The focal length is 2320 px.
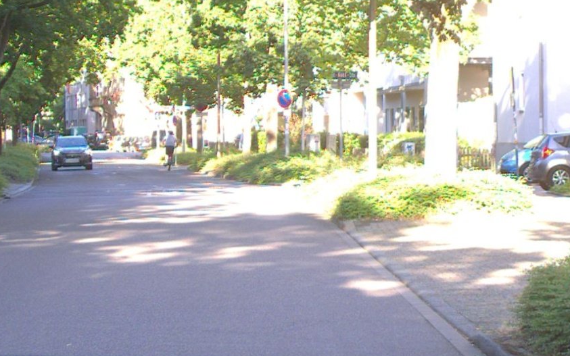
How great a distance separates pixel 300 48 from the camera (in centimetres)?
7611

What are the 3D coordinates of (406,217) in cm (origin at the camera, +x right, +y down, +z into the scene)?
(190, 61, 3633)

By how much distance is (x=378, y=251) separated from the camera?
96.6 feet

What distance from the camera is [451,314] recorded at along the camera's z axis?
20.0m

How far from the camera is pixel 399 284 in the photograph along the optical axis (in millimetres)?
23637

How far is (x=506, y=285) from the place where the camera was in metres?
23.1

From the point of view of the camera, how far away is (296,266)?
26331 millimetres

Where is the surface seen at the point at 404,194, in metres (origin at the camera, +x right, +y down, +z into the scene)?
(1.91, 0.27, 37.03)

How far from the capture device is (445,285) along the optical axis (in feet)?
76.8

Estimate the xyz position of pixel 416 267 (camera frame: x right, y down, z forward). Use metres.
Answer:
(1.48, 1.00, 26.08)

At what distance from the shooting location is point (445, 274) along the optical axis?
2479 cm

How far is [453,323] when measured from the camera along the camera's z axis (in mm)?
19292
